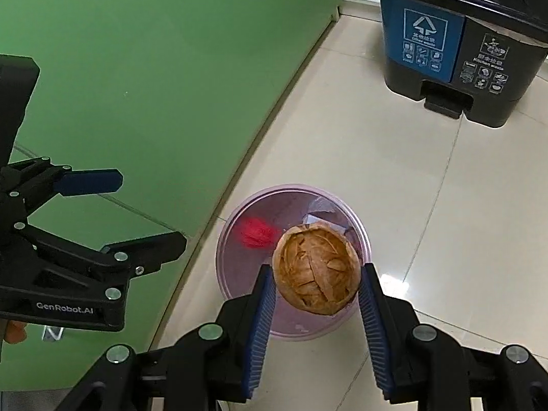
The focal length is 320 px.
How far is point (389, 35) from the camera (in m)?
0.619
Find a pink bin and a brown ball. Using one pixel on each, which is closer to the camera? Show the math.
Pink bin: pixel (284, 205), depth ≈ 48.1 cm
Brown ball: pixel (315, 265), depth ≈ 11.8 cm
Comparison: 11.8 < 48.1
Closer to the camera: brown ball
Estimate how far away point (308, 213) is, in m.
0.543
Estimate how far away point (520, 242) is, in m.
0.603
